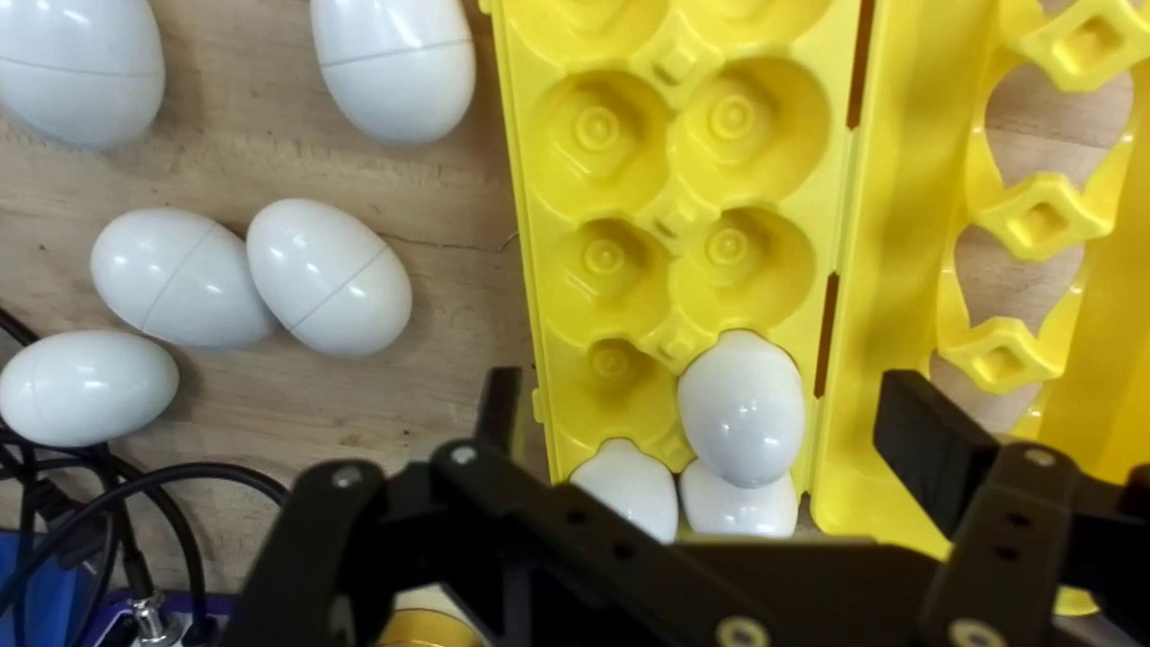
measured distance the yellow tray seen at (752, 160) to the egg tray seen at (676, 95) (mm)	47
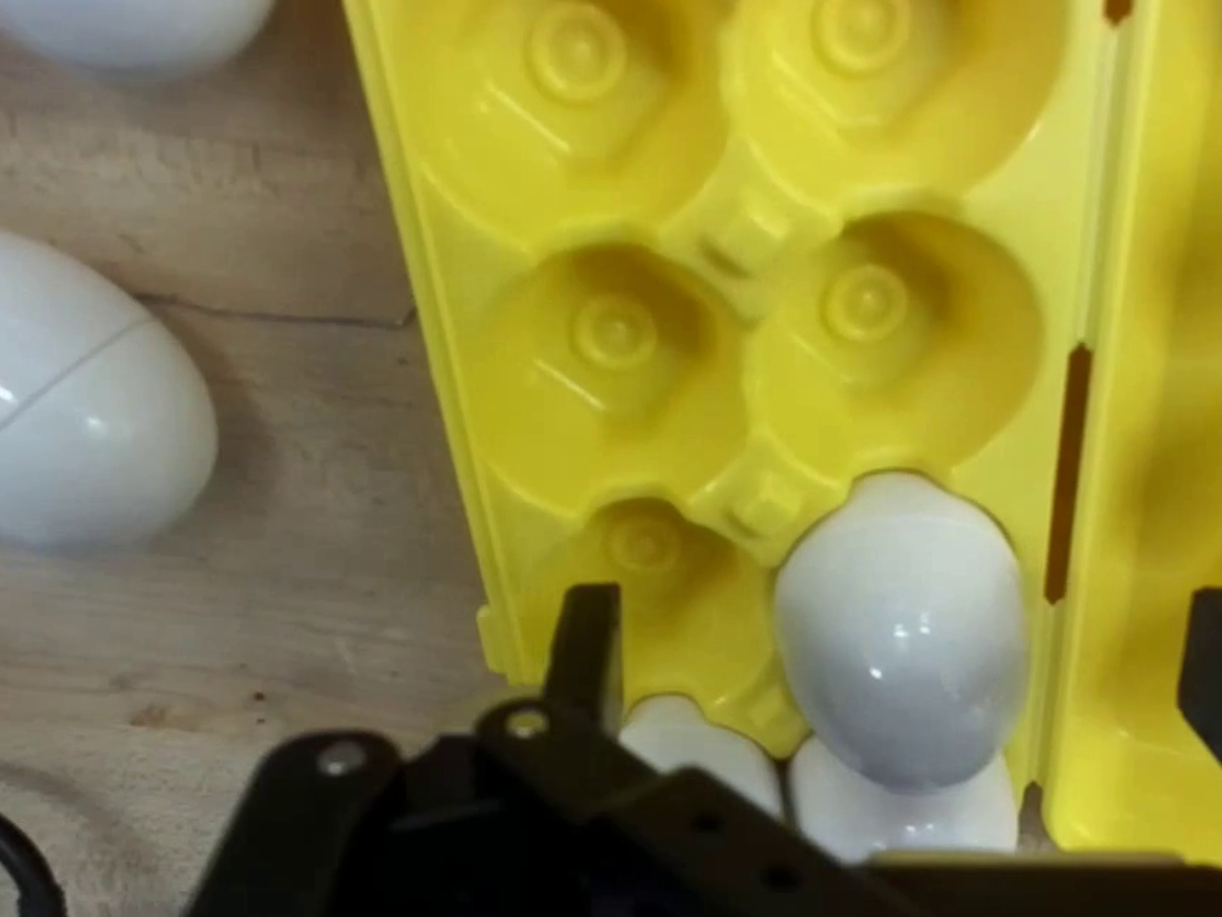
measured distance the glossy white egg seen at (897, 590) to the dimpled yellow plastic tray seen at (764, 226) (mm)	63
